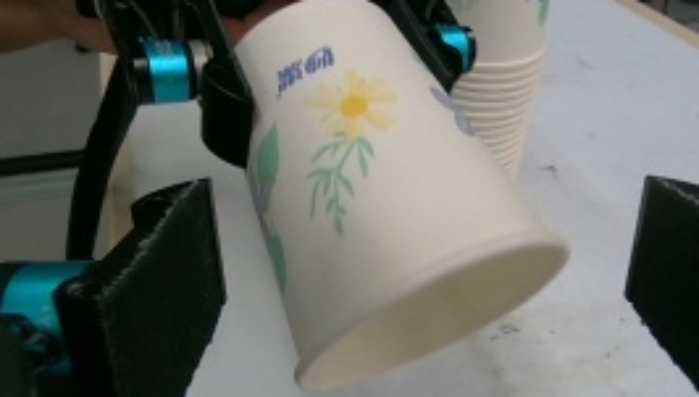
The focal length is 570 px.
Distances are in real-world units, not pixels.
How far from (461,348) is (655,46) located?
0.42 m

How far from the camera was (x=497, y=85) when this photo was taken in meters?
0.29

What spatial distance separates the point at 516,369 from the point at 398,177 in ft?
0.57

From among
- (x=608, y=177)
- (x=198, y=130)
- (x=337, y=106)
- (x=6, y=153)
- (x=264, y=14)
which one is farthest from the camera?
(x=6, y=153)

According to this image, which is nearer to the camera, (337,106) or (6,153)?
(337,106)

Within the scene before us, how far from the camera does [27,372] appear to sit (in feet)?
0.21

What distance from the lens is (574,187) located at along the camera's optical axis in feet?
1.17

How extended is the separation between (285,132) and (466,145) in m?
0.04

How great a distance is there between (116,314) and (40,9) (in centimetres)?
24.6

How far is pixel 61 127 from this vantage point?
1478 mm

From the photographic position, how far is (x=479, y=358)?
0.26 meters

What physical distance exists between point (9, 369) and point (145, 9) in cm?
11.5

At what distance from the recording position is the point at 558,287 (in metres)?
0.29

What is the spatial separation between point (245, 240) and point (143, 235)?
0.24 m

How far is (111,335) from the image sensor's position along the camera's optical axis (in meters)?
0.07

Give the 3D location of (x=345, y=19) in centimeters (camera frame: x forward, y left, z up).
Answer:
(14.3, 0.1, 4.3)

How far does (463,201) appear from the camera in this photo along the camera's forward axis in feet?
0.36

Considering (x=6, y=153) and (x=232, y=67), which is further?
(x=6, y=153)

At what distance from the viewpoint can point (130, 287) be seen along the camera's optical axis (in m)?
0.08

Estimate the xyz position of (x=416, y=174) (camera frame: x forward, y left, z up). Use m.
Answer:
(0.113, -0.013, 0.004)

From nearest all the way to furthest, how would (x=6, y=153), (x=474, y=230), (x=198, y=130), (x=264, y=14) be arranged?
(x=474, y=230)
(x=264, y=14)
(x=198, y=130)
(x=6, y=153)

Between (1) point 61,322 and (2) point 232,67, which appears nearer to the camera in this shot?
(1) point 61,322

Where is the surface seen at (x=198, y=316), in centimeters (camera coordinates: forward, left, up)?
(9.8, 2.6, -2.0)
